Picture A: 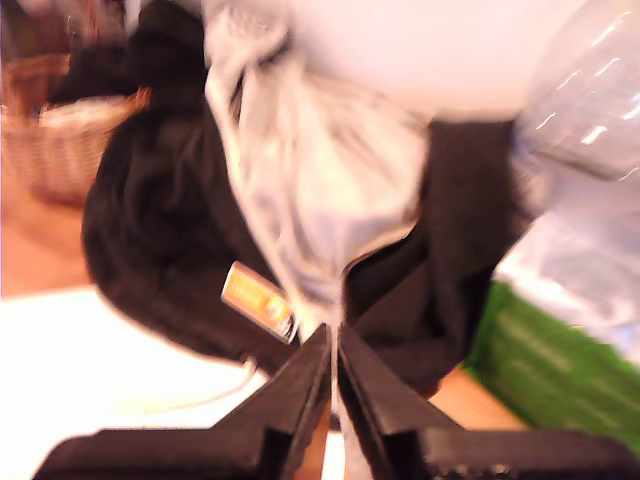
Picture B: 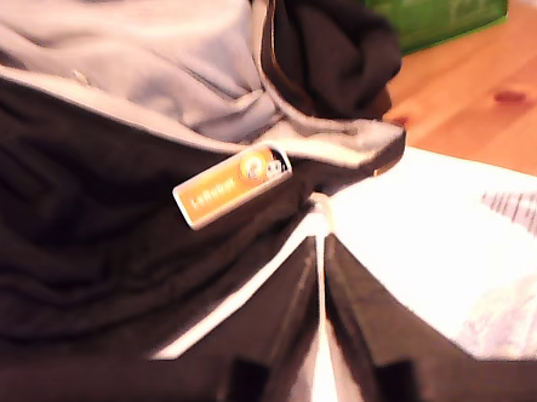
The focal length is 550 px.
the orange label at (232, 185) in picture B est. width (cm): 3.9
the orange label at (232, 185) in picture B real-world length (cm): 10.1
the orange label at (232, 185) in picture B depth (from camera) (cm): 46.1
